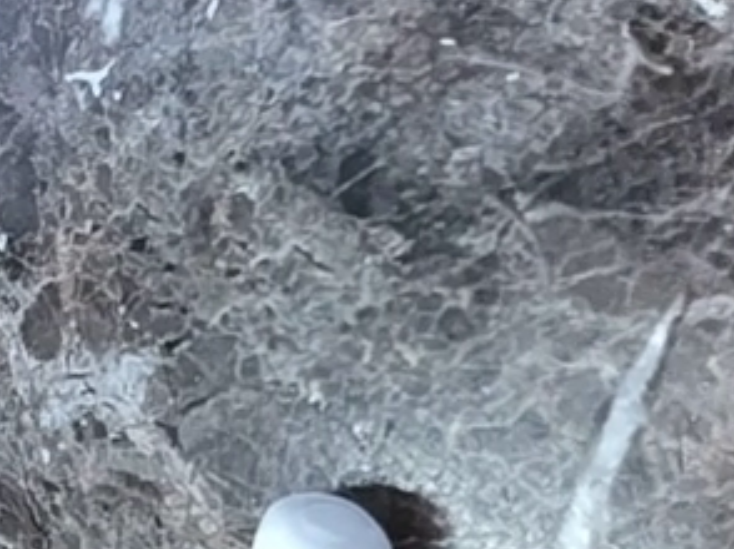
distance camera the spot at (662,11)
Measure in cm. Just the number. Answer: 9.2
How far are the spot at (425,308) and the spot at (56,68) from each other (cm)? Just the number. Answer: 11.0
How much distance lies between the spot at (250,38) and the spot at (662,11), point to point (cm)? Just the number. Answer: 6.8
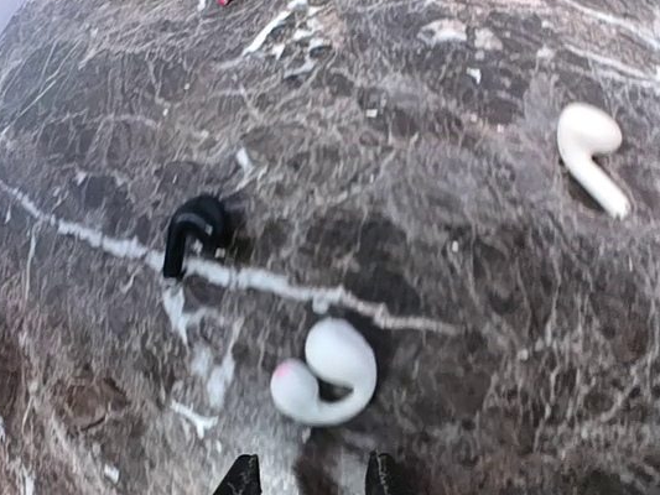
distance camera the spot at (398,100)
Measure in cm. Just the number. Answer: 12.7
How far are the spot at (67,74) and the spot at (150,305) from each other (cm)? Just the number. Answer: 18.4
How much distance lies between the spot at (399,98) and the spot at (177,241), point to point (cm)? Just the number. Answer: 8.3
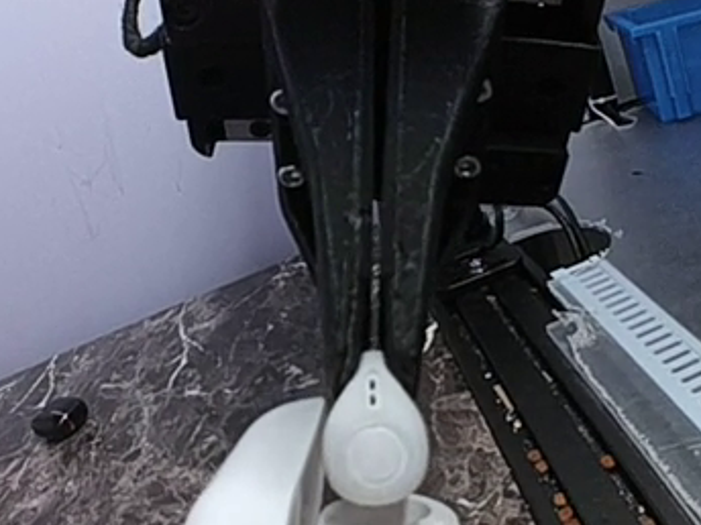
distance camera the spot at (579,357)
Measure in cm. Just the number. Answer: 38.0
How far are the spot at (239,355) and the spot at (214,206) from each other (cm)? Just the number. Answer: 27.6
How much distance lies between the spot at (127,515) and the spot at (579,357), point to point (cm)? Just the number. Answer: 29.5
